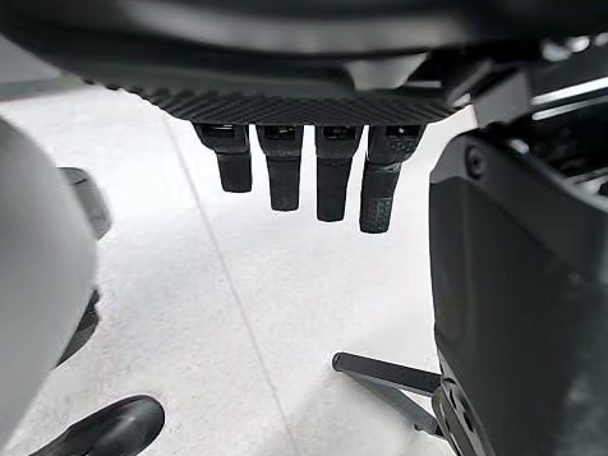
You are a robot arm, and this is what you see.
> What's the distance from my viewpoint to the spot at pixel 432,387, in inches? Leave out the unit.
21.5
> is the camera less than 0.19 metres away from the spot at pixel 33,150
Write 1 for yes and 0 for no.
1
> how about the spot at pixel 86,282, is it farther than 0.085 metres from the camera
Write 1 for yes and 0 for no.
1
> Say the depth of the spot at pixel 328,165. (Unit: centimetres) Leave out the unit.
15.7
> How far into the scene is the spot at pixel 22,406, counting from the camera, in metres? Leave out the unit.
0.137
